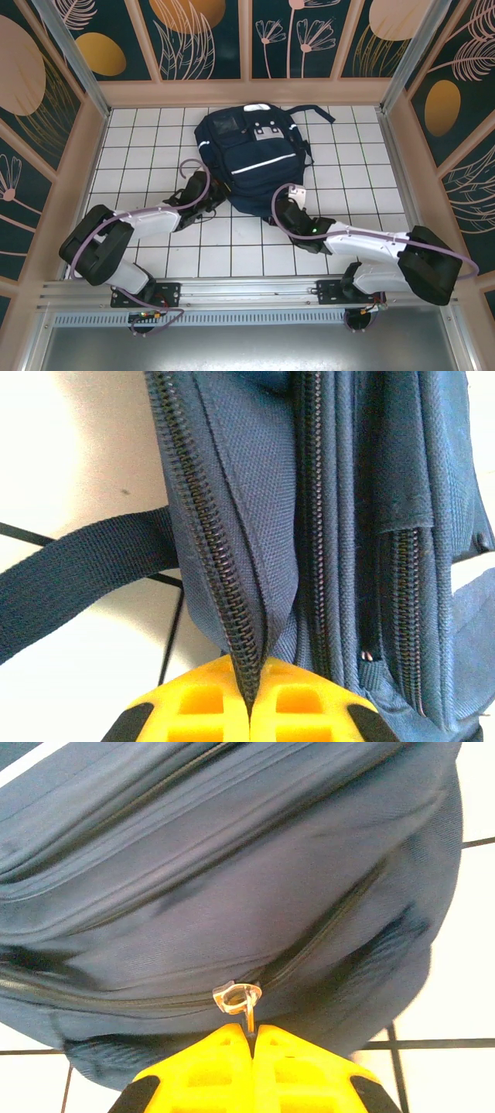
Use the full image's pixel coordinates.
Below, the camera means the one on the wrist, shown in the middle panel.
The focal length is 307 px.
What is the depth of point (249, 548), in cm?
7.1
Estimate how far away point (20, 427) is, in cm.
10.9
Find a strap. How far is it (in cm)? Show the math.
Pixel: (86, 576)
Endpoints: (58, 539), (93, 603)
Apparent span = √((93 − 58)² + (603 − 539)²) = 73 px
True span ≈ 2.6 cm
Depth = focal length × true span ÷ apparent span = 307 × 2.6 ÷ 73 = 10.9 cm
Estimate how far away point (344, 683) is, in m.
0.099
